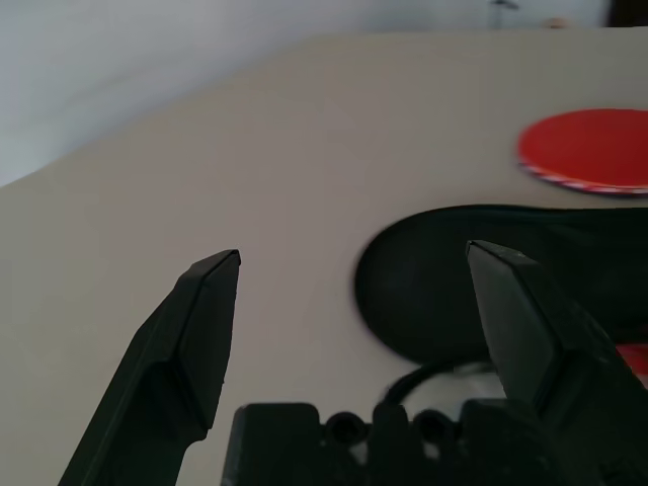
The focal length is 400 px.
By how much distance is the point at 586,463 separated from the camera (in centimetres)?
7.0

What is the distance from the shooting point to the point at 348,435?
0.212 ft

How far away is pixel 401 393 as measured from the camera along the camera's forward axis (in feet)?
0.902

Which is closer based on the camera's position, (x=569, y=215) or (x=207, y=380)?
(x=207, y=380)

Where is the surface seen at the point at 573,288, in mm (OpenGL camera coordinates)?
(193, -34, -309)

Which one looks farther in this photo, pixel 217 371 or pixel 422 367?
pixel 422 367

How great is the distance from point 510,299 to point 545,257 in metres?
0.285

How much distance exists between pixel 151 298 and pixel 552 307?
1.359 ft

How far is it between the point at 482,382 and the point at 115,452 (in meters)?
0.260

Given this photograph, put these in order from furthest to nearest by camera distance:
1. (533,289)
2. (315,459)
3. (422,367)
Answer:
(422,367) → (533,289) → (315,459)

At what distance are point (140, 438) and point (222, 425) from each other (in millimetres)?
246

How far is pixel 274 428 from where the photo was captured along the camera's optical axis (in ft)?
0.204

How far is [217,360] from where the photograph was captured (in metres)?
0.099

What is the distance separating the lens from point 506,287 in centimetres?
9.6

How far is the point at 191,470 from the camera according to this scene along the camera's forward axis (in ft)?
0.886

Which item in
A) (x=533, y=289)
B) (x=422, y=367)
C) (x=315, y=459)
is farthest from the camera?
(x=422, y=367)

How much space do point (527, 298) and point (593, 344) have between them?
0.052 feet

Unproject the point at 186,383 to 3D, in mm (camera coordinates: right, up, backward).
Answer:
(-28, -28, -80)

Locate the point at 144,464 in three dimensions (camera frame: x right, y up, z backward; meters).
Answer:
(-0.032, -0.039, -0.071)

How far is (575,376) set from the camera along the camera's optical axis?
0.072 meters

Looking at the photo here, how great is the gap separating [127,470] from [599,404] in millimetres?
80

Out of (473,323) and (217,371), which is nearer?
(217,371)

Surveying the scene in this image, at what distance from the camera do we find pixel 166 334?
80mm
